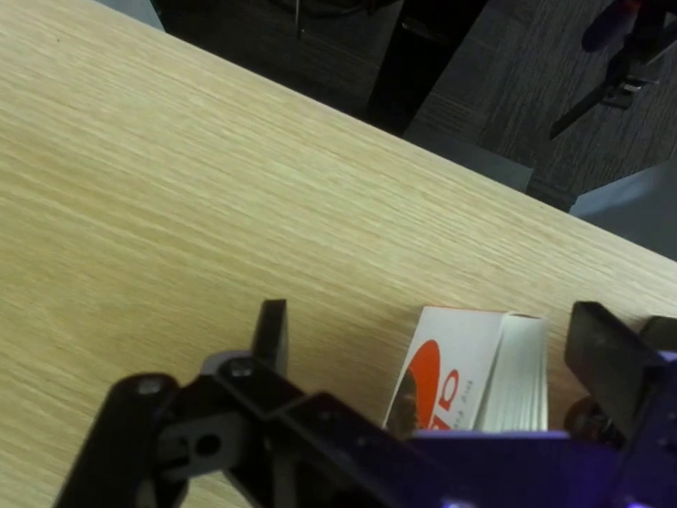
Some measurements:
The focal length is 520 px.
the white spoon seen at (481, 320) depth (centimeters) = not in the image
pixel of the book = (448, 360)
